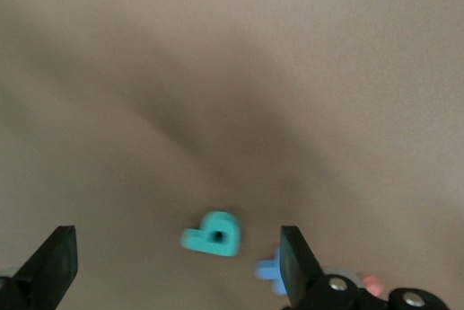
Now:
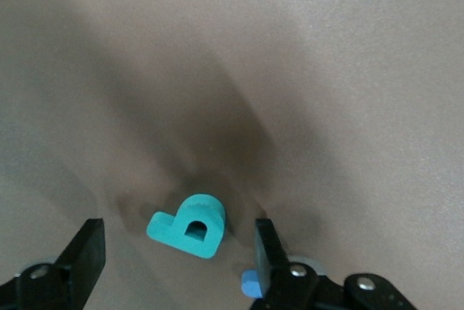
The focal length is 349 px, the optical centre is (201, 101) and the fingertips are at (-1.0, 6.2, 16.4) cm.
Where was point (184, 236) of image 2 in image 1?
[208, 242]
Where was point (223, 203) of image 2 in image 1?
[236, 215]
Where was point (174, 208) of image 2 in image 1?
[198, 224]
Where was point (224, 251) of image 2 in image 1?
[242, 249]
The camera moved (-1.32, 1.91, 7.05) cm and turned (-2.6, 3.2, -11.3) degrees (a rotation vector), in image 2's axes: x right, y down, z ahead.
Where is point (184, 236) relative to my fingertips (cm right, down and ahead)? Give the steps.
In image 1: (208, 242)
Lens distortion: small, but there's too little parallax to triangulate reliably
Depth ≈ 14.2 cm
Right of the camera = (x - centre x) · depth / focal length = (184 - 201) · 14.2 / 349 = -0.7 cm
Down from the camera = (y - centre y) · depth / focal length = (236 - 101) · 14.2 / 349 = 5.5 cm
From the fingertips = (right, down, depth) - fingertips = (-0.7, 5.5, 14.2) - (-1.0, 6.2, 16.4) = (0.3, -0.7, -2.2) cm
Between the fingers? yes
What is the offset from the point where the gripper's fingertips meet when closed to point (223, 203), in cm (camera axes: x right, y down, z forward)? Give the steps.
In image 1: (236, 215)
Lens distortion: small
Without the rotation = (236, 215) rotated by (2.6, -3.2, 11.3) degrees = (195, 200)
Disparity in x = 195 - 223 = -28 px
Pixels from centre = 195 - 201 = -6 px
Depth = (focal length · move right - pixels from centre · move ahead) / disparity = (349 · (-1.32) - (-6) · 7.05) / (-28) = (-460.68 - (-42.3)) / (-28) = -418.38 / (-28) = 14.9 cm
Right of the camera = (x - centre x) · depth / focal length = (223 - 201) · 14.9 / 349 = 0.9 cm
Down from the camera = (y - centre y) · depth / focal length = (203 - 101) · 14.9 / 349 = 4.4 cm
From the fingertips = (right, down, depth) - fingertips = (0.9, 4.4, 14.9) - (-1.0, 6.2, 16.4) = (1.9, -1.8, -1.5) cm
Between the fingers? no
